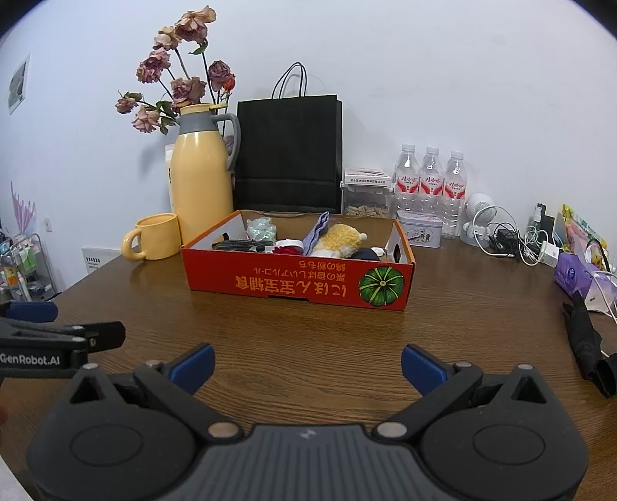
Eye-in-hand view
1. Is it more than 0.2 m from the camera to the plush toy @ [339, 241]?
yes
2. Find the distance between the red cardboard box @ [297, 281] and the surface at [520, 358]. In m, please. Reply in plain English.
Measured in 3D, the distance from the red cardboard box @ [297, 281] to the surface at [520, 358] is 0.309 m.
3. the purple cloth @ [316, 231] or the surface at [454, 399] nearer to camera
Reply in plain English.
In the comparison between the purple cloth @ [316, 231] and the surface at [454, 399], the closer to the camera is the surface at [454, 399].
4. If I'm looking through this camera, how far away is the red cardboard box @ [297, 281], in m? Reply in plain English.
In camera coordinates, the red cardboard box @ [297, 281] has a depth of 0.378 m.
